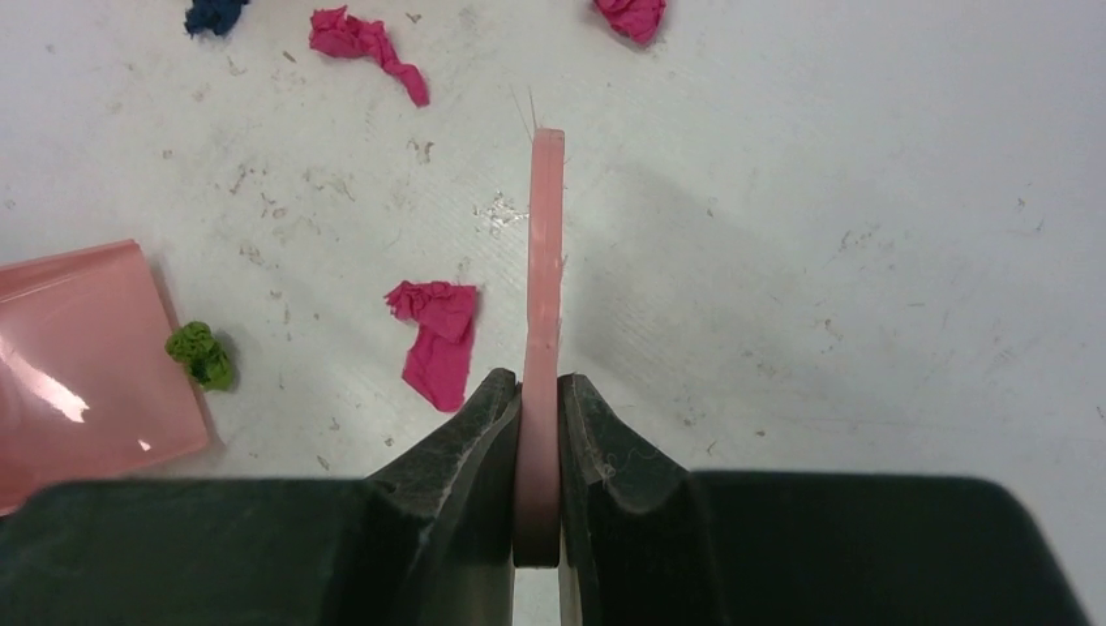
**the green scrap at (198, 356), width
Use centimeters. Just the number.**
3

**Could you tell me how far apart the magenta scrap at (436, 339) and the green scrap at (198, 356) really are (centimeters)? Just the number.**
15

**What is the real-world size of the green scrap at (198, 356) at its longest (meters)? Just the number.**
0.05

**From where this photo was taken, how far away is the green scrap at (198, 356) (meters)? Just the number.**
0.35

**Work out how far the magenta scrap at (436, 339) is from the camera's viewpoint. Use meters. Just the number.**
0.35

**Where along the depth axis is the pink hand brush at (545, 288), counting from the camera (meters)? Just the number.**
0.16

